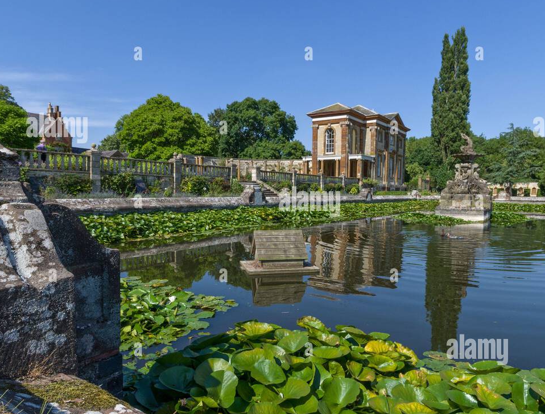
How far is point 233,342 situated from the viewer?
3.86 m

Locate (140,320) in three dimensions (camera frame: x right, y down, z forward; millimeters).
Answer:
(-1624, 1419, 4922)

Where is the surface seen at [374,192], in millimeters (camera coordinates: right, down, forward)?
(11715, -1649, 43384)

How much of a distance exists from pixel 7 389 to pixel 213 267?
675 cm

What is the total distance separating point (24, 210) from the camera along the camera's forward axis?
2.49 m

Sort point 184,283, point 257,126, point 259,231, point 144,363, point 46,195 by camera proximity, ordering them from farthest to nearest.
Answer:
point 257,126
point 46,195
point 259,231
point 184,283
point 144,363

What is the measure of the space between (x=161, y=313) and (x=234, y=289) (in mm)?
1773

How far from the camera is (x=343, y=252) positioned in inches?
421

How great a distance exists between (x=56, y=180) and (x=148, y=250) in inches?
382

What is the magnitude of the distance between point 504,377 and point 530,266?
21.9 feet

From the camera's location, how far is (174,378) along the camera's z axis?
2.98 metres

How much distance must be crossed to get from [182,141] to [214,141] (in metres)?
5.37

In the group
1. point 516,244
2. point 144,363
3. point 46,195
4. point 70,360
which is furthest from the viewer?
point 46,195

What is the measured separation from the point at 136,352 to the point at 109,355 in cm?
111

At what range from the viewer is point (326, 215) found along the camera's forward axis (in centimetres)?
2128

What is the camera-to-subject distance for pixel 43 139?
63.8 m

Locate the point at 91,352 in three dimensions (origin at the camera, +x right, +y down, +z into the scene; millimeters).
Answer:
(-1344, 1098, 2986)

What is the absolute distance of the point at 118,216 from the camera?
1346 cm

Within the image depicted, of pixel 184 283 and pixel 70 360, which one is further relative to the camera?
pixel 184 283

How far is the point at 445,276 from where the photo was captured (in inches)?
298

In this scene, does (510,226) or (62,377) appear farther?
(510,226)

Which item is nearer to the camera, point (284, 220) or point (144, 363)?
point (144, 363)

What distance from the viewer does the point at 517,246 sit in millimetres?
11394
